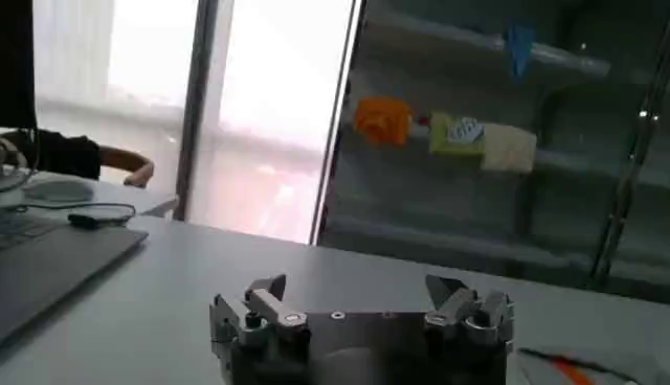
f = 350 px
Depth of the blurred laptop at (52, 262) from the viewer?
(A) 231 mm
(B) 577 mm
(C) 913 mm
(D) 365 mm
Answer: D
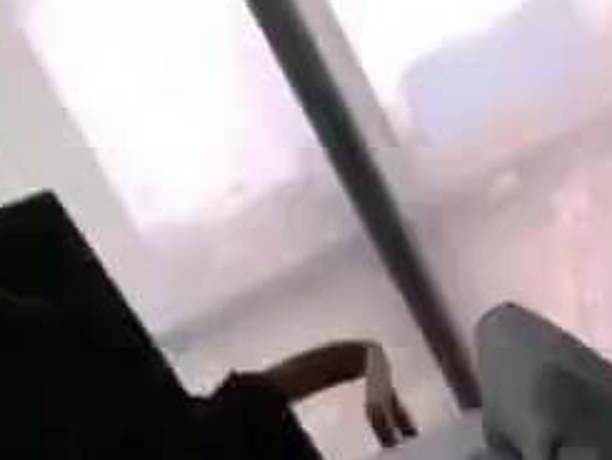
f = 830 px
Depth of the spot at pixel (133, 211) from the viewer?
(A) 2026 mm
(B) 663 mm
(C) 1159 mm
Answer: A
